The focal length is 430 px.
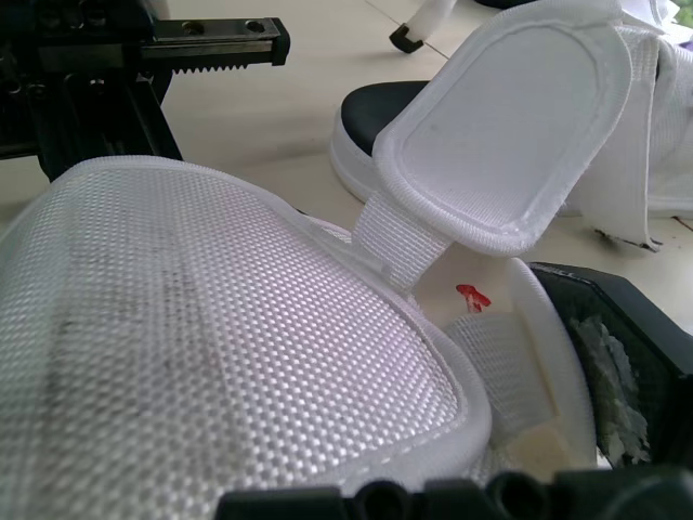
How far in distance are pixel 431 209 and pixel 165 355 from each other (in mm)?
63

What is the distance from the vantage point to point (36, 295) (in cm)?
8.0

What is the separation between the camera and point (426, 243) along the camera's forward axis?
10.0 centimetres

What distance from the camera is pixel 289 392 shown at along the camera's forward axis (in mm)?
72

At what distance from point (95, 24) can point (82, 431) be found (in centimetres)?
10.6

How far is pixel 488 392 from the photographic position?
8.7cm

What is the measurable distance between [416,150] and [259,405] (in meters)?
0.066

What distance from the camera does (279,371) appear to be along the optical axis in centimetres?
7.3

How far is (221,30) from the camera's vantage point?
13.7 cm

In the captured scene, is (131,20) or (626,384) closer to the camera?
(626,384)

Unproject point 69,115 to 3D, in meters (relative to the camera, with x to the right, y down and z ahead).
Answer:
(-0.079, -0.041, 0.118)

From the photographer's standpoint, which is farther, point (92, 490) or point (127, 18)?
point (127, 18)

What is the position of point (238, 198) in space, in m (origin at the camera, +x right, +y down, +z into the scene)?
(-0.026, -0.015, 0.100)

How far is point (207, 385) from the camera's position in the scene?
0.240 ft

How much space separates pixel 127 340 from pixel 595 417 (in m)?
0.086

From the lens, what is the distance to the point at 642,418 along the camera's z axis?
6.7 cm

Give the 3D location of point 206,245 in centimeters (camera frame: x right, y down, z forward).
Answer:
(-2.9, -0.3, 8.5)

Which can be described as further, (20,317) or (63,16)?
(63,16)

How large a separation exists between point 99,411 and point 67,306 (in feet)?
0.075

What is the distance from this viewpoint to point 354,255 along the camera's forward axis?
4.04 inches
